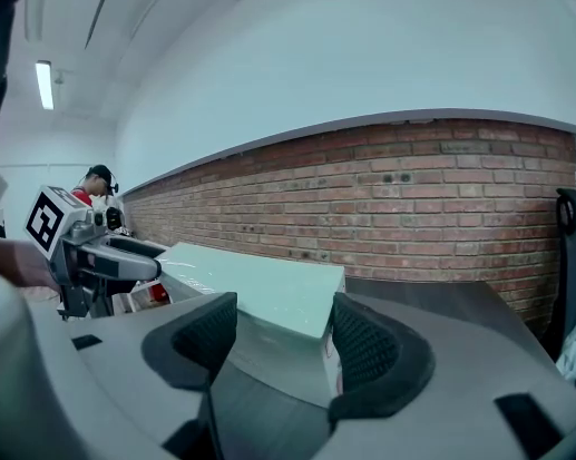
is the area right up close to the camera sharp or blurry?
a bit blurry
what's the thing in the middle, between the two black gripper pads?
a pale box
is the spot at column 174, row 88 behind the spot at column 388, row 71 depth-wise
yep
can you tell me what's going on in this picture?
a gripper with black textured fingers is around a pale box on a dark surface, with a brick wall behind and a person in a cap off to the left.
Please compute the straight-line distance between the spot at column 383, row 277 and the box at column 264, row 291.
0.761 meters
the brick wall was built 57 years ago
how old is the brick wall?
57 years
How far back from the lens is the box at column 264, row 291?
0.108 meters
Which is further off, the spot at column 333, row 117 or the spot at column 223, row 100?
the spot at column 223, row 100
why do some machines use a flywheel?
it stores rotational energy so the machine's speed stays steadier.
